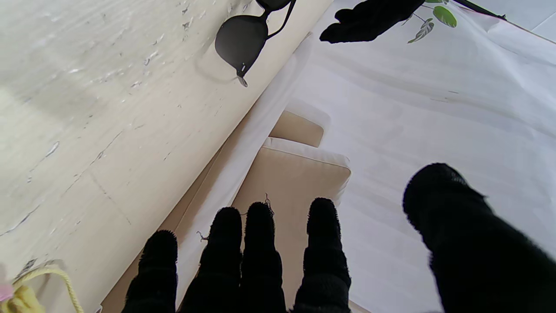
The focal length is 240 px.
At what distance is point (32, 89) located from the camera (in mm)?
128

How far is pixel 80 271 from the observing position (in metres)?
0.27

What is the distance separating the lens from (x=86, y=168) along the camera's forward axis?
195mm

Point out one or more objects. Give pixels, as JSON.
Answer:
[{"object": "yellowish cord", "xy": [48, 271]}]

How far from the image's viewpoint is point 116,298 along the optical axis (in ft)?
1.31

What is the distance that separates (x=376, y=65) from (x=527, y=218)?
51.7 centimetres

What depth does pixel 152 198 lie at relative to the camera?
34.3 centimetres

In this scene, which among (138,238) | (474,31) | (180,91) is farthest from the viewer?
(474,31)

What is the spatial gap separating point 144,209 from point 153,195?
23 millimetres

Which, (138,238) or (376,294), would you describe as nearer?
(138,238)

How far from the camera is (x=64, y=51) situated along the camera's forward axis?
0.13 m

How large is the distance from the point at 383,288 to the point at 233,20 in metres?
0.53

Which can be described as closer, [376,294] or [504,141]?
[376,294]

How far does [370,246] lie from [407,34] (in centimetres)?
66.4

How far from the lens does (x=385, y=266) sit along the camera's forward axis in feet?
1.60

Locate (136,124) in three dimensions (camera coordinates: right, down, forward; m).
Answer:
(-0.124, -0.030, 0.222)

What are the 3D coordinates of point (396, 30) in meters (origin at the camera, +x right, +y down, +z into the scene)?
(0.409, -0.400, 0.751)

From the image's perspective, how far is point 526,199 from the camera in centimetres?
53.7
